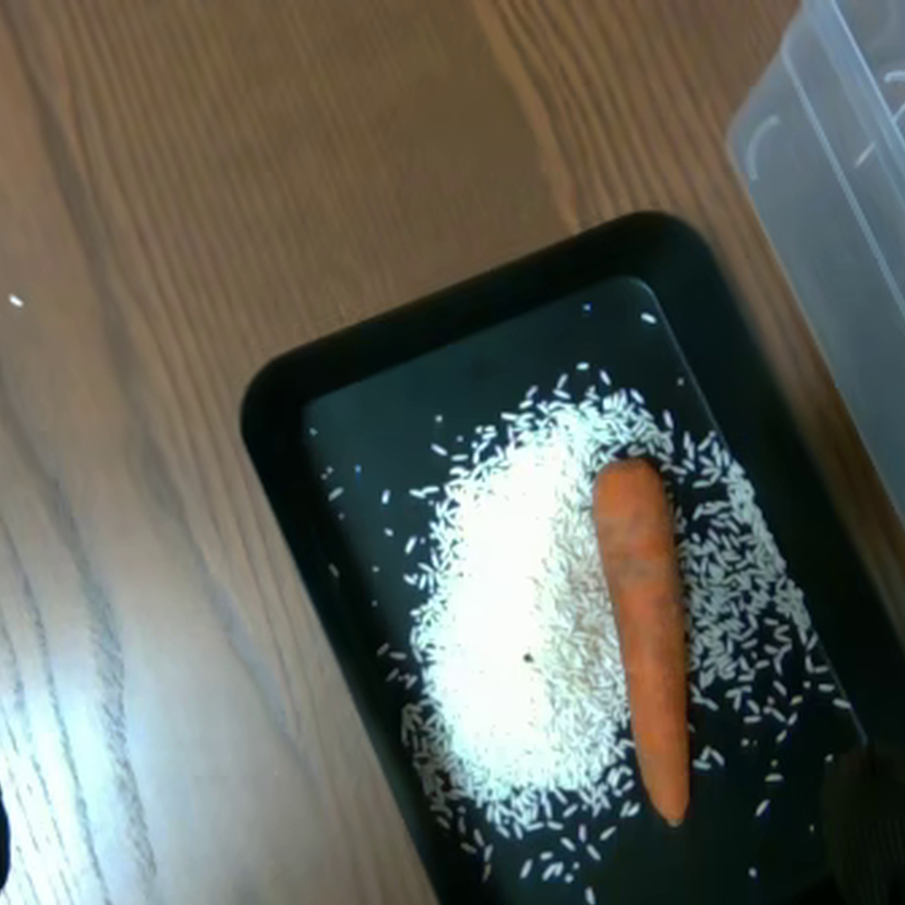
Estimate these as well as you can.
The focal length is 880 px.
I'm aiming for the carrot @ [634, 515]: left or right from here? Right.
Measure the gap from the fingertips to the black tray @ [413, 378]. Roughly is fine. 11 in.
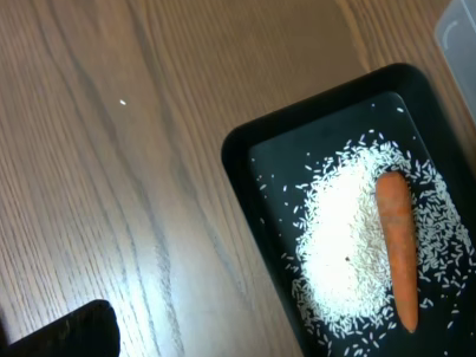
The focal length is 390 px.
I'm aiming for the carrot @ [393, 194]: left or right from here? Right.
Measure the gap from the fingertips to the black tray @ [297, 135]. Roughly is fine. 11 in.
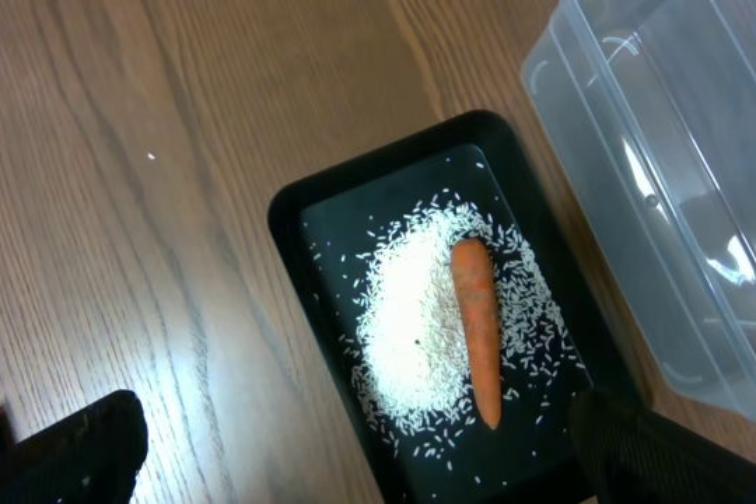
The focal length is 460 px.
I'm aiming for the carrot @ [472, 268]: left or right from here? Right.
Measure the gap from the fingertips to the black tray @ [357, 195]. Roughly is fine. 11 in.
